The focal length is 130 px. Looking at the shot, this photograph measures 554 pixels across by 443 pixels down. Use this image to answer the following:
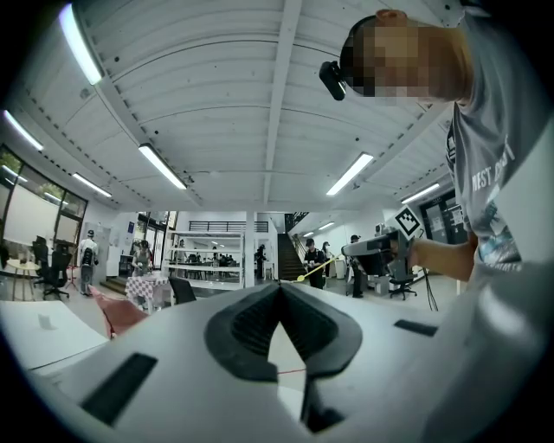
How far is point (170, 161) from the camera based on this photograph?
5.623 ft

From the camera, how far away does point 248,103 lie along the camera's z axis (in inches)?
42.89

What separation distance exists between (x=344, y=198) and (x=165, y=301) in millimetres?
4787

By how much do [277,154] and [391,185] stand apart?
2951mm

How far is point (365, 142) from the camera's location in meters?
1.537

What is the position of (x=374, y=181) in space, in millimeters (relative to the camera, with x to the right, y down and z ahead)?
(2165, -913, 2459)

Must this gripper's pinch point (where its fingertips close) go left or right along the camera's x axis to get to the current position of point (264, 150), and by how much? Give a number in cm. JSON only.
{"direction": "left", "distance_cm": 19.8}

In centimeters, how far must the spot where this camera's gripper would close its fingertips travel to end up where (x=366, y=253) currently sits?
23.0

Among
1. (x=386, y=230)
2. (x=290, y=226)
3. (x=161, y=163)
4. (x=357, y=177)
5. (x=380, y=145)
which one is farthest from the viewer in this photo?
(x=290, y=226)

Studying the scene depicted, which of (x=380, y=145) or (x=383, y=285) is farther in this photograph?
(x=383, y=285)

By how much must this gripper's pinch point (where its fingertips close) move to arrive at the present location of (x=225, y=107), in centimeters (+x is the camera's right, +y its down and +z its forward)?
(-57.2, -130.2, 98.9)

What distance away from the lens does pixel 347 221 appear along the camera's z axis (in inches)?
170.02

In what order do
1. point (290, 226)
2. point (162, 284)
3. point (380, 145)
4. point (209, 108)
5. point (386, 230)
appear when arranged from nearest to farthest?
1. point (386, 230)
2. point (209, 108)
3. point (380, 145)
4. point (162, 284)
5. point (290, 226)

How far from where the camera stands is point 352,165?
5.093 ft

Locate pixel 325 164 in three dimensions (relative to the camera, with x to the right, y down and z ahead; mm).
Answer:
(828, -997, 2090)

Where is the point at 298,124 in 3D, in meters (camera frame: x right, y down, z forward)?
(0.255, -1.197, 1.366)

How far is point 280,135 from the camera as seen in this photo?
153.2 centimetres

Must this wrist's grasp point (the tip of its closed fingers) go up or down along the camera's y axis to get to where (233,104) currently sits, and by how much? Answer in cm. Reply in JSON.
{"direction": "up", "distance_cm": 131.5}

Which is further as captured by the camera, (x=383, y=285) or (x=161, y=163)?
(x=383, y=285)

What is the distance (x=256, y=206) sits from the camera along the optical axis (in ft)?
11.181

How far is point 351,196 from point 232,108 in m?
3.286

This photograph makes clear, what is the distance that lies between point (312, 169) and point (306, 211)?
5.017 feet

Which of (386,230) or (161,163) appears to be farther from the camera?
(161,163)

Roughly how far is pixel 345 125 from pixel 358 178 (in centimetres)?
137.2

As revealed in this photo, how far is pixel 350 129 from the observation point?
4.500 feet

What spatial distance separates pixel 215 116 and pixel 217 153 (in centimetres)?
64.0

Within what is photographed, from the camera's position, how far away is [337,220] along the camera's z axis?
4717 millimetres
